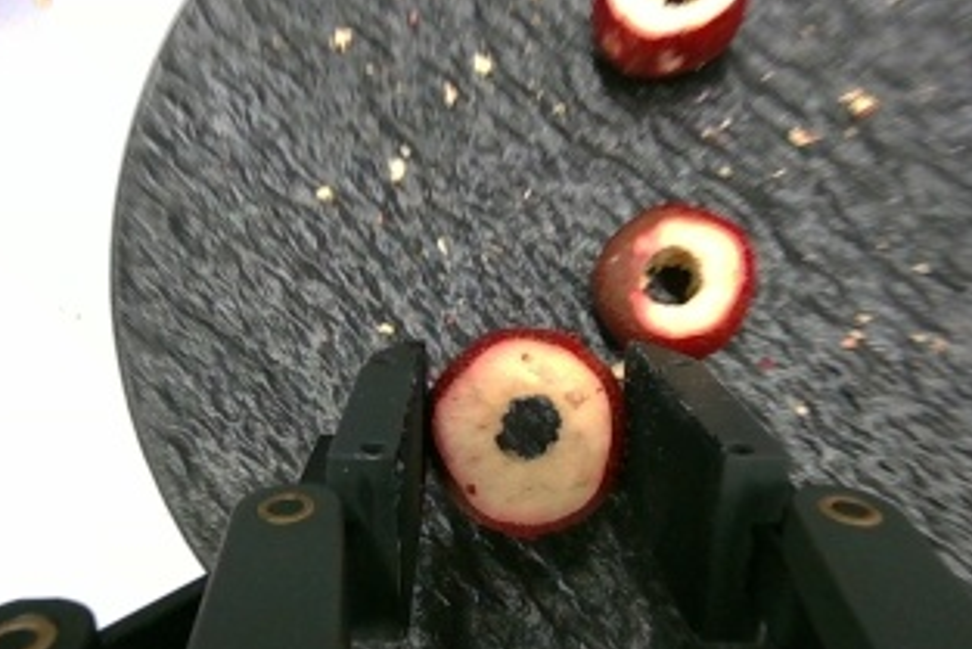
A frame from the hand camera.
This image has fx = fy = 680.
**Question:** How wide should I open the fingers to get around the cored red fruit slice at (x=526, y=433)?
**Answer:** 1.0 in

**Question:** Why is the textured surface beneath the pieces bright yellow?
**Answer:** The textured surface is not bright yellow; it is dark grey.

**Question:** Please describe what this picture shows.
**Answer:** A black two-jawed gripper is positioned around one of three red-skinned, cored pieces of fruit on a dark, round, textured surface scattered with small pale crumbs.

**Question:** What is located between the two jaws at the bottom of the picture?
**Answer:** A cored, red-skinned piece of fruit

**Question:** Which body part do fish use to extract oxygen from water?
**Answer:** Fish use their gills to extract oxygen from water.

